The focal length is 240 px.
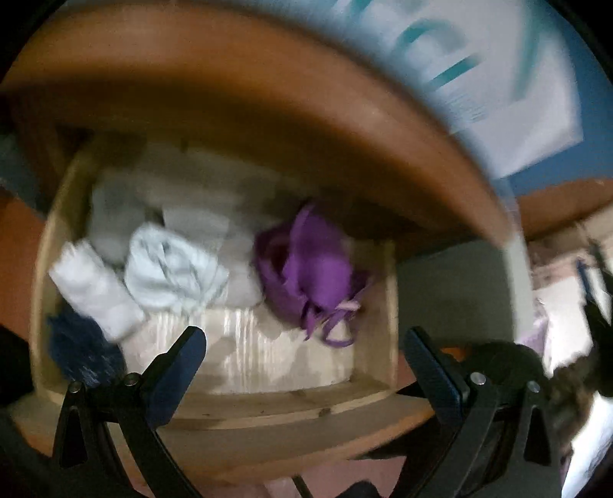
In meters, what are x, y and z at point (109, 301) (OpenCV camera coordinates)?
(-0.158, 0.033, 0.138)

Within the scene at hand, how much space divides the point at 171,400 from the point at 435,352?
0.106 m

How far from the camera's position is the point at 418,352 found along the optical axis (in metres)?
0.089

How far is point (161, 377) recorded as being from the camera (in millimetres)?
64

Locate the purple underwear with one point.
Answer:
[310, 276]

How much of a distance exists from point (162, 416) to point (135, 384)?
15 millimetres

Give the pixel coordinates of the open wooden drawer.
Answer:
(387, 291)

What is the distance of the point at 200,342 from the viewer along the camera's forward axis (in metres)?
0.101

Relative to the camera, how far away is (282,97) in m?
0.070

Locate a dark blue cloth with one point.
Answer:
(81, 349)

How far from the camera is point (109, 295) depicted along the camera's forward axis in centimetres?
13.8

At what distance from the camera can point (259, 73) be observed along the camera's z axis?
6.1 centimetres

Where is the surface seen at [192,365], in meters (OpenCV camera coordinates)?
(-0.051, 0.047, 0.090)

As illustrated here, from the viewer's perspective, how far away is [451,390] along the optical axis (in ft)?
0.200

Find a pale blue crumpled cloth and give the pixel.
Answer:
(172, 268)

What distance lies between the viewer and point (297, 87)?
69 millimetres
